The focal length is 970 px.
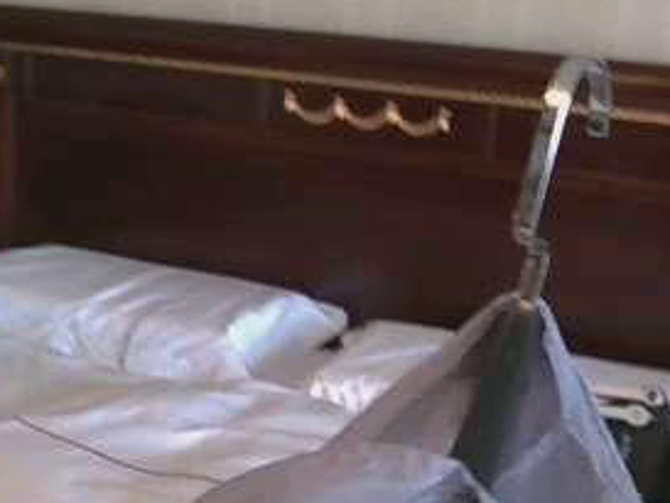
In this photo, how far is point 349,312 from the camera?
202.0 centimetres

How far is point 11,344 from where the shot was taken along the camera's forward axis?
162.6 cm

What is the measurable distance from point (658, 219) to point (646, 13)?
0.363 m

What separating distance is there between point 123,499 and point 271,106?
110.4 centimetres

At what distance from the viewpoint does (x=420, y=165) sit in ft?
6.225

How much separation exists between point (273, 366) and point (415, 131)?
1.748 feet

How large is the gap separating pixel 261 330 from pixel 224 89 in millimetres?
542

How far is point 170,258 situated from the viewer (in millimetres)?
2192

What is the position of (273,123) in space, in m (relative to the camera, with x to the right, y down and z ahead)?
(-0.123, -0.258, 2.023)

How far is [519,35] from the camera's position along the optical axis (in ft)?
6.017

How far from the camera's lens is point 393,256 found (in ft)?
6.417

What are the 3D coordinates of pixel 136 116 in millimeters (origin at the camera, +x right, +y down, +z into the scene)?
(-431, -290, 2165)

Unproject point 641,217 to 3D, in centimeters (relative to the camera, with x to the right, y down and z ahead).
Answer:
(55.1, -6.1, 172.9)

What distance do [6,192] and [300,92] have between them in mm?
815

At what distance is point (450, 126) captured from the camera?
1858mm

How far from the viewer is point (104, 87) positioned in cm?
218.9

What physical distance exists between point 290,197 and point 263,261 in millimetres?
155

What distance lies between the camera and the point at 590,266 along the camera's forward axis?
1786mm
